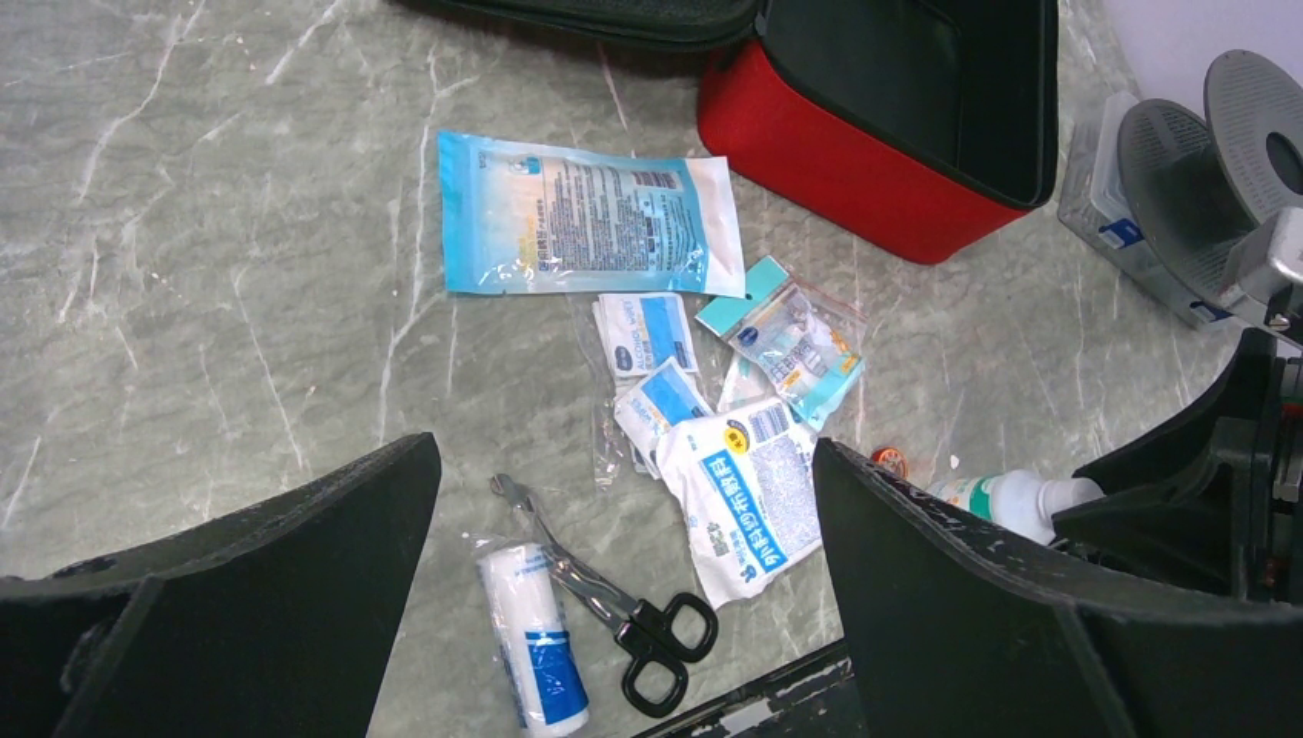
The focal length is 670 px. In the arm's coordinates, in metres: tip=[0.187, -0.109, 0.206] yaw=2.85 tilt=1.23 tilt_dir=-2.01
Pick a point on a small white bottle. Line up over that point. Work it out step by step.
Small white bottle: at (1016, 500)
Spot straight below the gripper: (476, 522)
Offset right in the image ~ 0.282 m
Offset up in the image ~ 0.019 m
Image right, in the arm's axes = (cos(yaw), sin(yaw)) = (cos(2.85), sin(2.85)) = (-0.958, 0.287)
Image up, in the arm's axes = (-sin(yaw), cos(yaw)) = (-0.287, -0.958)
Move = offset right * image right + offset up * image up = 0.282 * (-0.958, 0.287) + 0.019 * (-0.287, -0.958) = (-0.276, 0.063) m
Target = tip + move = (0.187, -0.109) + (-0.276, 0.063) = (-0.089, -0.046) m
Distance to move = sqrt((-0.276)**2 + 0.063**2) = 0.283 m
Lined up to begin with (within 0.02 m)? 0.283 >= 0.02, so no
